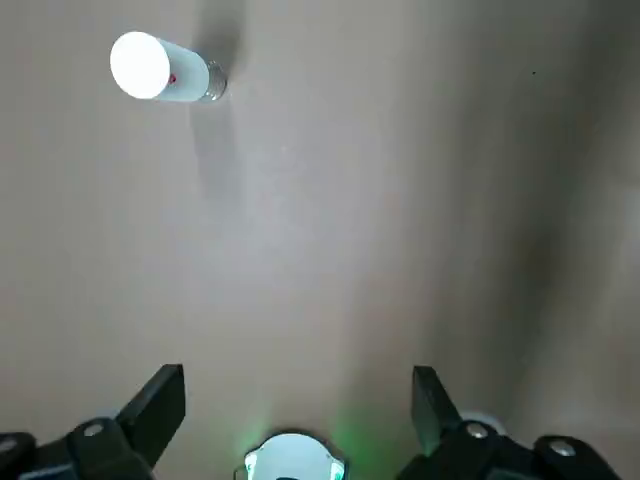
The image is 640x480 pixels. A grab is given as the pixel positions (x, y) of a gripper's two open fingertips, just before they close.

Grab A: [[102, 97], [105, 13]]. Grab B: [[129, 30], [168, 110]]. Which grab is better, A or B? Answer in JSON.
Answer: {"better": "B", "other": "misses"}

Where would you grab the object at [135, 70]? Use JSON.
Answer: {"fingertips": [[152, 109], [159, 27]]}

